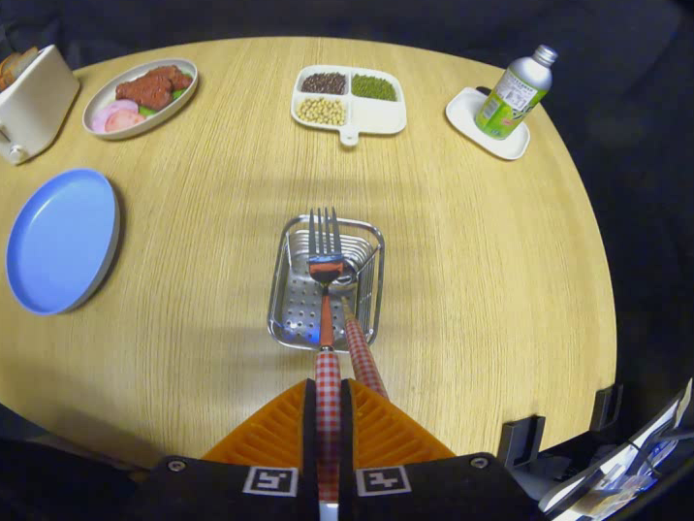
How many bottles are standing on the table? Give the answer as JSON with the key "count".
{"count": 1}

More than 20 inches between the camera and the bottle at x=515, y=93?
no

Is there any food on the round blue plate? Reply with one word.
No

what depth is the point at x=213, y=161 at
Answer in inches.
13.7 inches

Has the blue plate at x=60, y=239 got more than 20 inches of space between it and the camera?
no

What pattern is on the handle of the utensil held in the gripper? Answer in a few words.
Red and white checks

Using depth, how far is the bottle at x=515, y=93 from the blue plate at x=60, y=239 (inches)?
23.7 inches

